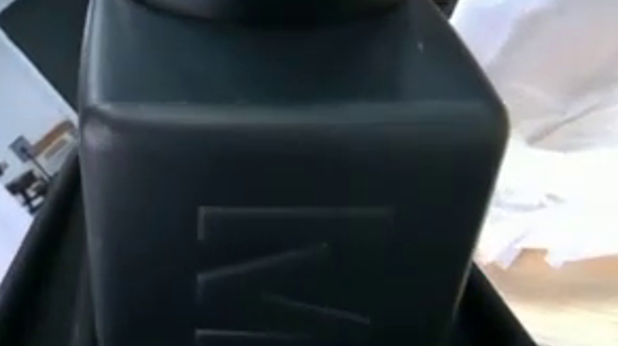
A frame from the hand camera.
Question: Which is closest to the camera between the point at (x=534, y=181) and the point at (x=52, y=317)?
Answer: the point at (x=52, y=317)

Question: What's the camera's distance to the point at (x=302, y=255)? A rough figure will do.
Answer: approximately 64 mm

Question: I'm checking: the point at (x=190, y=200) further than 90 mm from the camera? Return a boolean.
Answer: false

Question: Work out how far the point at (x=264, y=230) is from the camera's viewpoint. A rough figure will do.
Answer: approximately 62 mm

